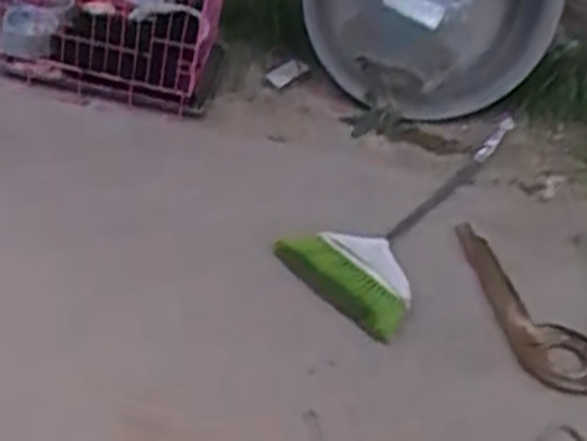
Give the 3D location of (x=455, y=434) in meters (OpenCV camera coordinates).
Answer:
(0.239, 0.320, 1.389)

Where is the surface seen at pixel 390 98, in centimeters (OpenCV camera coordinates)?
(17.9, -23.0, 179.8)

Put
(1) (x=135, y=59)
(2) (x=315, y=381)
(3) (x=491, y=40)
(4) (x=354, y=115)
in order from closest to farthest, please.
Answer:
1. (2) (x=315, y=381)
2. (1) (x=135, y=59)
3. (4) (x=354, y=115)
4. (3) (x=491, y=40)

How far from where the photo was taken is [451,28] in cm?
192.9

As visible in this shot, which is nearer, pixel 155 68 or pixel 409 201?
pixel 155 68

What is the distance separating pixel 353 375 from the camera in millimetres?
1422

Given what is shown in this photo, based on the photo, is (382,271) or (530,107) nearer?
(382,271)

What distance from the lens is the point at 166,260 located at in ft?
4.783

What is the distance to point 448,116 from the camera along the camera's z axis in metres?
1.827

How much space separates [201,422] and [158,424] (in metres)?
0.069

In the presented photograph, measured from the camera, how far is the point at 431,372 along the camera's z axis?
146.5cm

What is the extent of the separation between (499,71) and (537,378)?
64.8 centimetres

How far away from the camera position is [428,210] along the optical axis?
1.676 metres

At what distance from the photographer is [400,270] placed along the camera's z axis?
1.557 meters

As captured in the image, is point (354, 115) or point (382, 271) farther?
point (354, 115)

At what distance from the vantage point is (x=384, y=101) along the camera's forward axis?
179.2 centimetres

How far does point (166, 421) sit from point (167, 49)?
0.618 meters

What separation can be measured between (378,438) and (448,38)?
36.06 inches

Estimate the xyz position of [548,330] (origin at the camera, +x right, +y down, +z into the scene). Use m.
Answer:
(0.407, 0.181, 1.546)

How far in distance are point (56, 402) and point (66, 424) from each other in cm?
3.9

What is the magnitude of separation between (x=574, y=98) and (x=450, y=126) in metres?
0.297

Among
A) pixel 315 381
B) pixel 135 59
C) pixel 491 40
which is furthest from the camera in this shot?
pixel 491 40

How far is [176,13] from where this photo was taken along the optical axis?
157.9 centimetres
